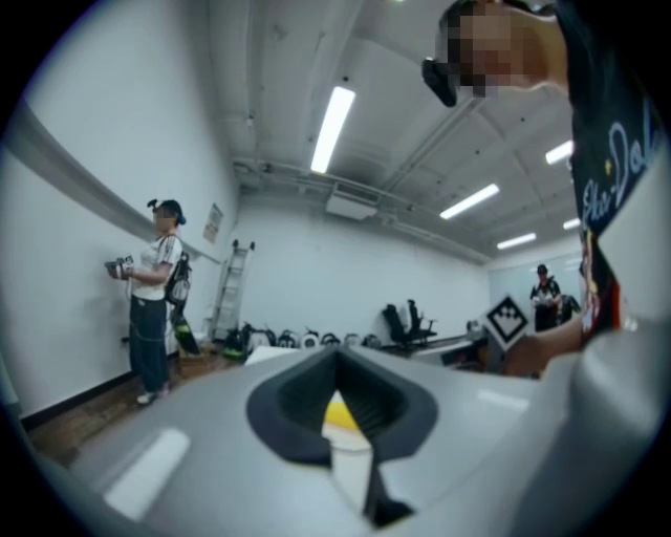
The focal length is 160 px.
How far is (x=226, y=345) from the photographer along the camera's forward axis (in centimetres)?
189.4

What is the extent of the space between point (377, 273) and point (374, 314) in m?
0.912

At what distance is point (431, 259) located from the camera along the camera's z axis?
412.8cm

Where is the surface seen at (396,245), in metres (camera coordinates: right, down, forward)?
(1.487, -0.557, 3.811)

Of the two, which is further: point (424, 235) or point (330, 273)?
point (424, 235)

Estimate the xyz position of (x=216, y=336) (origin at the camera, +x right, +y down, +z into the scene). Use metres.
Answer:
(-2.110, 1.189, 2.238)

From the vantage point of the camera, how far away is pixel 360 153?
93.12 inches

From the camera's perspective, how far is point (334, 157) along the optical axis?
2.481 metres

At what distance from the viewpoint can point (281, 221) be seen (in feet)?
9.999

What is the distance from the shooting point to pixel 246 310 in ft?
8.363

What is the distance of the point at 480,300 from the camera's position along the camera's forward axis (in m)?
4.719

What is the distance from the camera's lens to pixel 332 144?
5.355 feet

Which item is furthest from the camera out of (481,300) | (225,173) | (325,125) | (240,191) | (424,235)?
(481,300)

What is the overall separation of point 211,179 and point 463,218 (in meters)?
6.011

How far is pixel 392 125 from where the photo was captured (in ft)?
5.847

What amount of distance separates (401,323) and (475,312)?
3851mm

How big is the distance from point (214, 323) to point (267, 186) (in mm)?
2818

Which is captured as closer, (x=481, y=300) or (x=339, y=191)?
(x=339, y=191)

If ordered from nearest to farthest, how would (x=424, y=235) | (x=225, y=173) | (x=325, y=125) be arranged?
(x=325, y=125)
(x=225, y=173)
(x=424, y=235)

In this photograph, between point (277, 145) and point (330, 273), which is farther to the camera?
point (330, 273)

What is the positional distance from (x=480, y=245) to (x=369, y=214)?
490.7 cm

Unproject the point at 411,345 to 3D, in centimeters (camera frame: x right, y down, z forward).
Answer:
(166.9, 175.5, 317.8)

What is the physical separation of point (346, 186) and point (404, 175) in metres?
1.118
